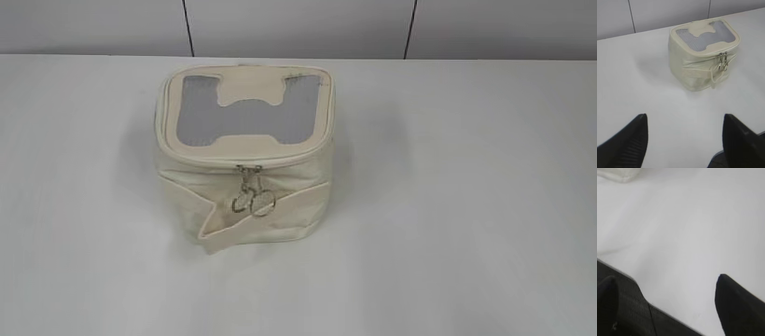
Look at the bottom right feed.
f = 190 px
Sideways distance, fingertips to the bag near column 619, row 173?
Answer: Close to 10.7 centimeters left.
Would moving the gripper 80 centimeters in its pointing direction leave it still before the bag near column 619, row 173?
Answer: no
